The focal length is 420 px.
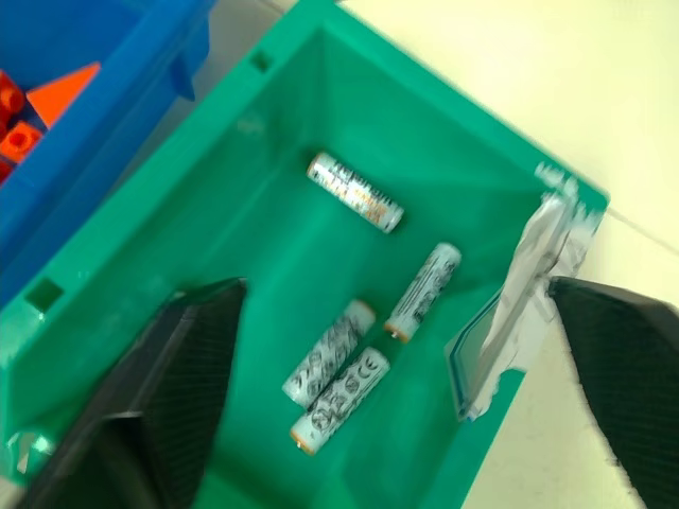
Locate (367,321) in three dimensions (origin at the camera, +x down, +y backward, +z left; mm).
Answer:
(33, -204, -16)

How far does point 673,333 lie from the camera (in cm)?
6.6

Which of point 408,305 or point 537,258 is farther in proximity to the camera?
point 408,305

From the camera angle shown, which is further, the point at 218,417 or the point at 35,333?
the point at 35,333

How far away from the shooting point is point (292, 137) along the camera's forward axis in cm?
20.8

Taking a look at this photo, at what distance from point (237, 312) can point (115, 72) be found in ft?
0.329

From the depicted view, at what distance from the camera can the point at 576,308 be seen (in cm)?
8.8

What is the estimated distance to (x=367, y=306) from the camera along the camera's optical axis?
0.209 metres

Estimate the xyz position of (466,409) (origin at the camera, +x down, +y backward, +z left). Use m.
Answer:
(0.044, -0.118, -0.037)

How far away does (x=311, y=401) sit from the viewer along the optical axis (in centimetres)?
19.0

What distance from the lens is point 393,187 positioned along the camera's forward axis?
0.219 m

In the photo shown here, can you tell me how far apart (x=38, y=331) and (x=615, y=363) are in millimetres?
131

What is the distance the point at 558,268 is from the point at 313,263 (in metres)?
0.114

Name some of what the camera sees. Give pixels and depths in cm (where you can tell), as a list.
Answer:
- green bin [318, 127]: 21.0 cm
- torn white label [520, 308]

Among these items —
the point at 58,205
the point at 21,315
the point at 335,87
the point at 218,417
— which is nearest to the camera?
the point at 218,417

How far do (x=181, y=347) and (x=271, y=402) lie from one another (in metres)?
0.137

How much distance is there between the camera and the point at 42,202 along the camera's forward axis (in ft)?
0.412

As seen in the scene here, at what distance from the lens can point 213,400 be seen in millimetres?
75
